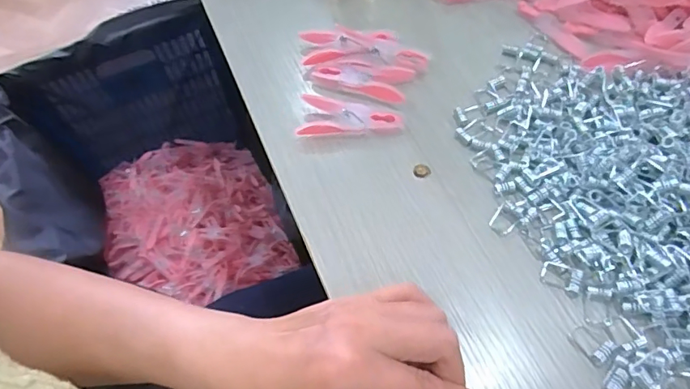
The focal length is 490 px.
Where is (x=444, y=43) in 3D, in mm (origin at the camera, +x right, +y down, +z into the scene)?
(84, -128, 419)

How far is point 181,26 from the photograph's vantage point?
3.332 ft

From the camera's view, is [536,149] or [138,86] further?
[138,86]

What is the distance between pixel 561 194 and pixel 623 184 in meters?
0.037

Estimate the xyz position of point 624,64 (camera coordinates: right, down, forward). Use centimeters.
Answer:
(21.2, -9.8, 37.3)

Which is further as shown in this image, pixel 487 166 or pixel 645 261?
pixel 487 166

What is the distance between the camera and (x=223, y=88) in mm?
1170

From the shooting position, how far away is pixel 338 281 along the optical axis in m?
0.313

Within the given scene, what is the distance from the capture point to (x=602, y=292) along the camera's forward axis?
0.953 ft

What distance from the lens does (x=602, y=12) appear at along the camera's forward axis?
401 millimetres

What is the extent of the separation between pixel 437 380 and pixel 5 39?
1910 millimetres

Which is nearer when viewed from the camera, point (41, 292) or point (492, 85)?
point (41, 292)

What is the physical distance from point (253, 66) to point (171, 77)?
74.5 centimetres

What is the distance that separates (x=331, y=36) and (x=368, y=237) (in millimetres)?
190

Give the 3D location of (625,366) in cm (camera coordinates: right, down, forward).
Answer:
(15.1, 9.3, 26.6)

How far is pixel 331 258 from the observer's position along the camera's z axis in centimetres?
32.5

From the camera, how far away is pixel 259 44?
0.459 m

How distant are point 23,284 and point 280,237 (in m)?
0.663

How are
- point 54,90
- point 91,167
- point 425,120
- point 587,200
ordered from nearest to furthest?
point 587,200 → point 425,120 → point 54,90 → point 91,167

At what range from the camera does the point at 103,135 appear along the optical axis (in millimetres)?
1130

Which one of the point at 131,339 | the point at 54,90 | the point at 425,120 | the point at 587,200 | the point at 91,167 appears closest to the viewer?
the point at 131,339

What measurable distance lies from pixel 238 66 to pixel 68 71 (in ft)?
2.405

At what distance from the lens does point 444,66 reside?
40.4 centimetres
